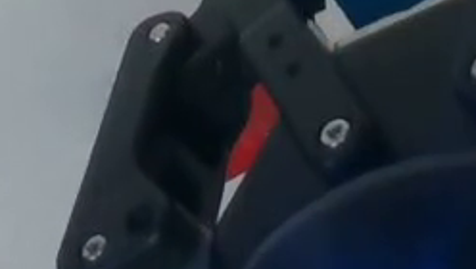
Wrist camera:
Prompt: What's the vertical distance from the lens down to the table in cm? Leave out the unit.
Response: 38.2

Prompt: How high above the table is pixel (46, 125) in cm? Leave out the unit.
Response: 0.0

